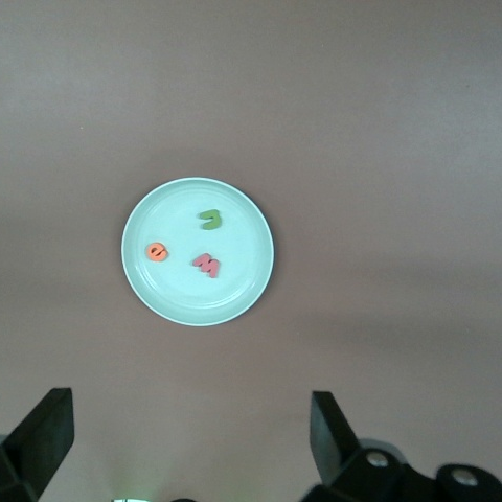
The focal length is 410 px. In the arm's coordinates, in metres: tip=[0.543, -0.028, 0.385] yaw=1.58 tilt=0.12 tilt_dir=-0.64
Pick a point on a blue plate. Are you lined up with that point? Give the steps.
Blue plate: pixel (176, 288)
Where the gripper would land: (231, 237)
Error right in the picture ≈ -0.077 m
Error up in the picture ≈ -0.072 m
Picture right, in the arm's axes = (cos(yaw), sin(yaw)) = (cos(1.58), sin(1.58)) = (-0.009, 1.000)
Picture up, in the arm's axes = (-sin(yaw), cos(yaw)) = (-1.000, -0.009)
Move = error right × picture right + error up × picture up = -0.077 × (-0.009, 1.000) + (-0.072) × (-1.000, -0.009) = (0.073, -0.076) m
New position = tip + move = (0.543, -0.028) + (0.073, -0.076) = (0.616, -0.104) m
Length of the move = √(0.073² + (-0.076)²) = 0.105 m
Lined up (within 0.02 m)? 0.105 ≥ 0.02, so no
